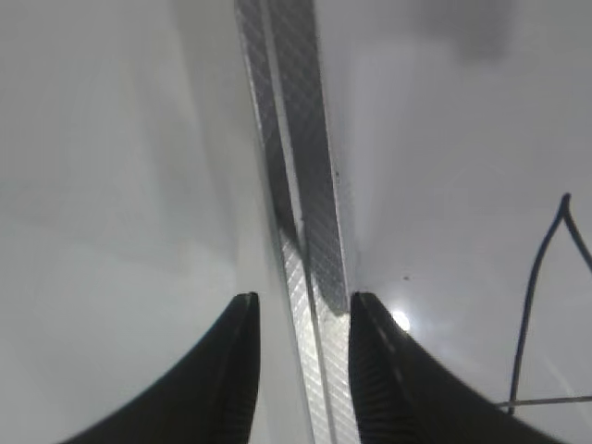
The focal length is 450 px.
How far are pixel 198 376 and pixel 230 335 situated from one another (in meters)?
0.014

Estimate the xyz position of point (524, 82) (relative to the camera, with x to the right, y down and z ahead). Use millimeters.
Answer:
(86, -47, 173)

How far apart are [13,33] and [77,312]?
0.117 m

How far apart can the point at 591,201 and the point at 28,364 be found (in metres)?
0.263

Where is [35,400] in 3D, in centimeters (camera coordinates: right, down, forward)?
(-12.8, 9.5, 22.5)

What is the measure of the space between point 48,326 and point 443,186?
0.610 feet

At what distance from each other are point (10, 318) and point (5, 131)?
87 millimetres

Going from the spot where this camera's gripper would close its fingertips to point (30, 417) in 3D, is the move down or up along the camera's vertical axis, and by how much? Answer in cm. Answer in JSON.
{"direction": "down", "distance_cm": 7.0}

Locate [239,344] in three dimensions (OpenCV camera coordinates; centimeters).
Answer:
(-1.1, 2.7, 9.1)

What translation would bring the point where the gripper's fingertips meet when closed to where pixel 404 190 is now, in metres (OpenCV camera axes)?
(0.043, -0.042, 0.070)

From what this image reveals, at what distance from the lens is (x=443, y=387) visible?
7.6 cm

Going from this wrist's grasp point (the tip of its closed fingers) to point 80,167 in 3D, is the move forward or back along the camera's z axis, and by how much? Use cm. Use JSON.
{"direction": "forward", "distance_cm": 6.0}

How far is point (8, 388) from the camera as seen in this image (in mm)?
222

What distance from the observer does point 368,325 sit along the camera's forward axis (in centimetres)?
9.8

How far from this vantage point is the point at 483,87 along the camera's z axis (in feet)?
0.576

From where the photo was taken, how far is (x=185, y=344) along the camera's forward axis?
0.689 feet

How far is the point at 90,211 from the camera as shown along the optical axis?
0.609 feet

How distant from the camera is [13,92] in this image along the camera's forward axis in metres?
0.167

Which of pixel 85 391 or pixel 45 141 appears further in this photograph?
pixel 85 391

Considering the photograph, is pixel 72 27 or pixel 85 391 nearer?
pixel 72 27

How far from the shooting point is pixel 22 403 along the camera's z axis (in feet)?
0.741

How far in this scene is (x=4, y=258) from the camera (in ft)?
0.632

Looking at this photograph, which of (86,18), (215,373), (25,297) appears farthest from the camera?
(25,297)

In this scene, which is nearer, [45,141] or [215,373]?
[215,373]

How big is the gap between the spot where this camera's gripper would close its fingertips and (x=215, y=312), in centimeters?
9.3

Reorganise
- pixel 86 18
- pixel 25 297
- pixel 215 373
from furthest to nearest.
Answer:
pixel 25 297 → pixel 86 18 → pixel 215 373

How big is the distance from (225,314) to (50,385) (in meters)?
0.170
